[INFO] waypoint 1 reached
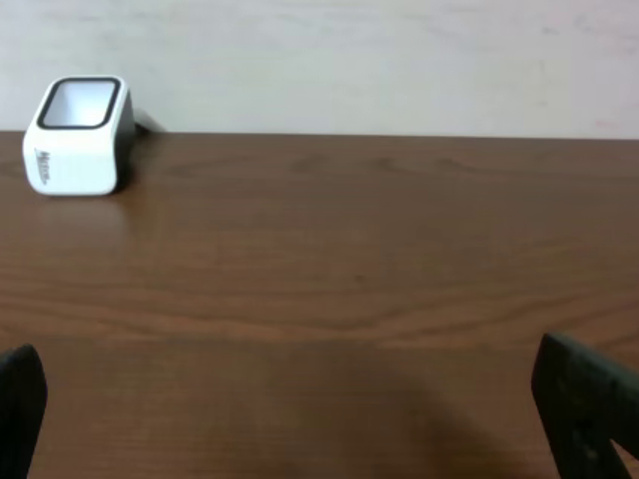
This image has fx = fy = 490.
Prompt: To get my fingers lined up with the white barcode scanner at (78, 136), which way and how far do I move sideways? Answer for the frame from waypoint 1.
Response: 19.2 cm to the left

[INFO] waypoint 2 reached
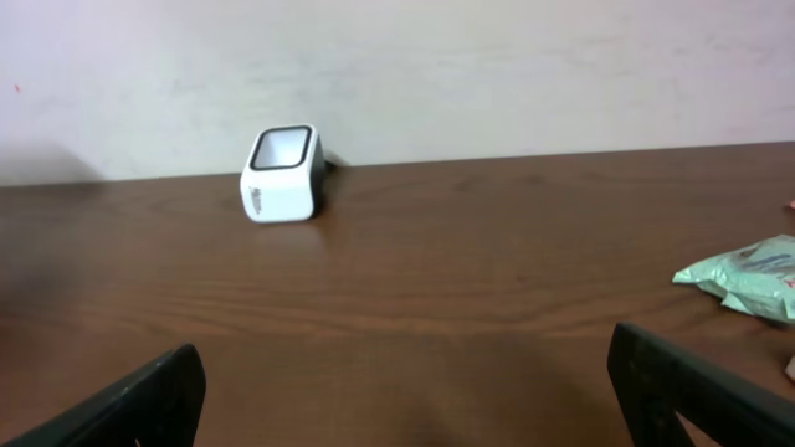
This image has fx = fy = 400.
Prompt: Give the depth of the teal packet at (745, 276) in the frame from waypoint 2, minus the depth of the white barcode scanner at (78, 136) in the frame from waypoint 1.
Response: -16.2 cm

